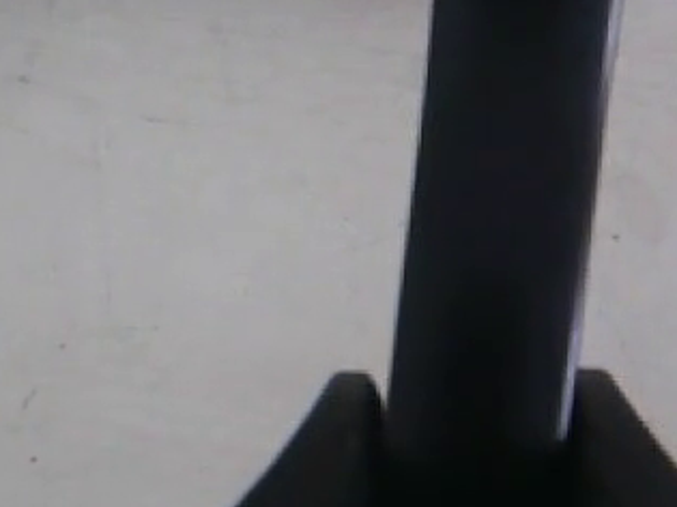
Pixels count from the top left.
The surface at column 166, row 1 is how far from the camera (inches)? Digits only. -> 7.8
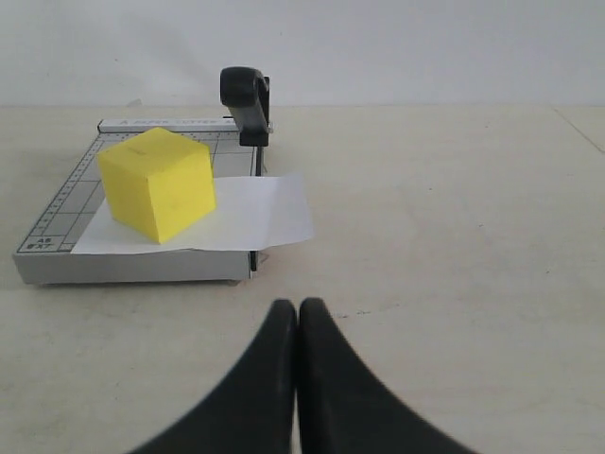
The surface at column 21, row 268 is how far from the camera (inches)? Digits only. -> 14.3
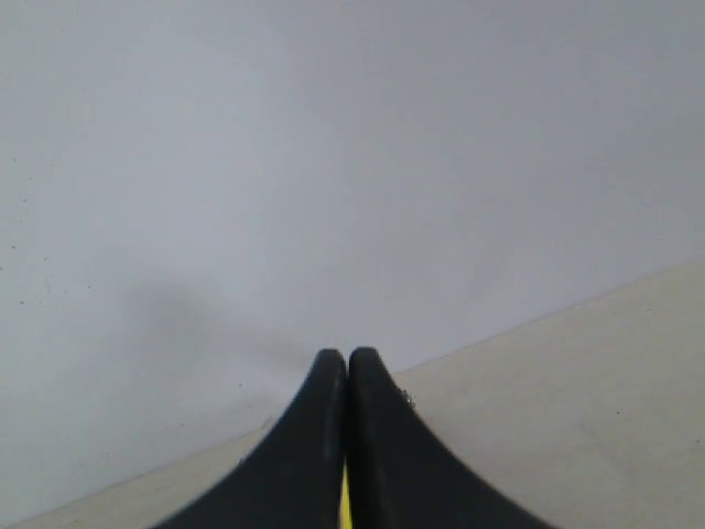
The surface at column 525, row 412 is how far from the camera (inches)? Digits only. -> 20.9
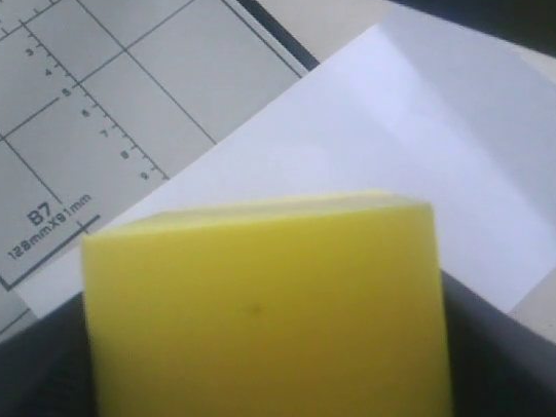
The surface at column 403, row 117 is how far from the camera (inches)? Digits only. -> 6.9
